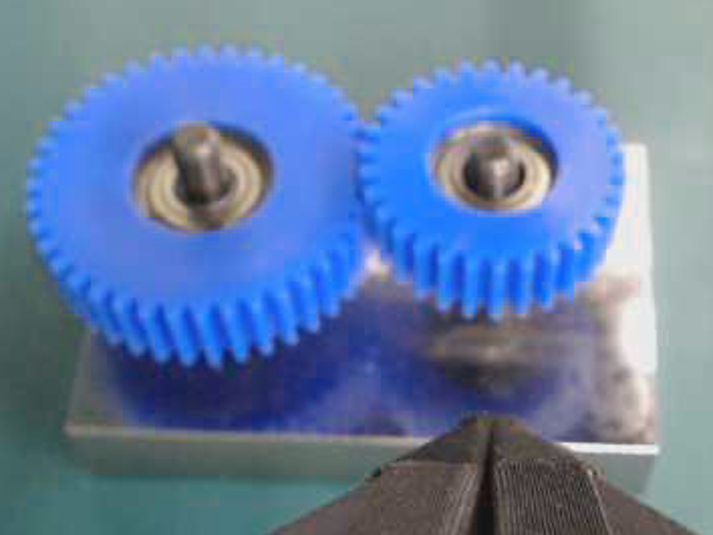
The true width of the larger blue gear at 212,294 is 7.7 centimetres.
From where the picture was taken, the larger blue gear at 212,294 is about 28.4 centimetres away.
